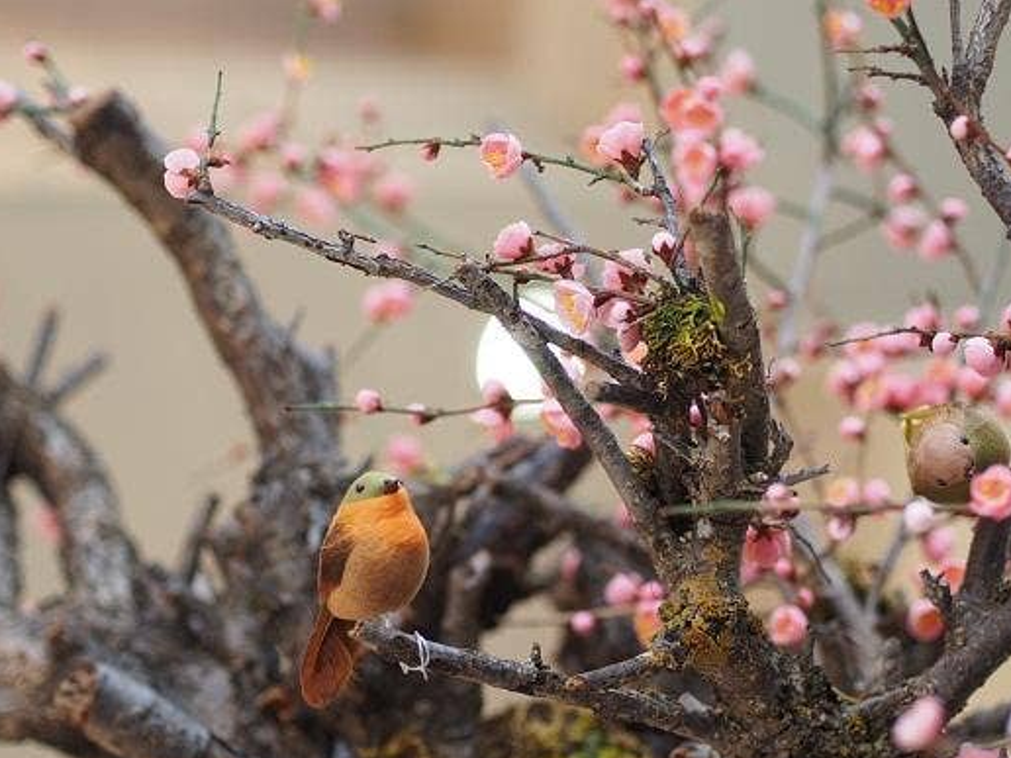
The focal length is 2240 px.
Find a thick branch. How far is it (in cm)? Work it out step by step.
Location: (212, 284)
Edge pixels: (95, 100), (334, 461)
Size in the image = sqrt((334 - 95)^2 + (461 - 100)^2) = 433 px
Actual size: about 16.7 cm
Distance = focal length * actual size / size in the image = 2240 * 16.7 / 433 = 86.4 cm
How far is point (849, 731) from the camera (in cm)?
66.2
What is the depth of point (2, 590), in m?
0.962
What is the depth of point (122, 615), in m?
0.875
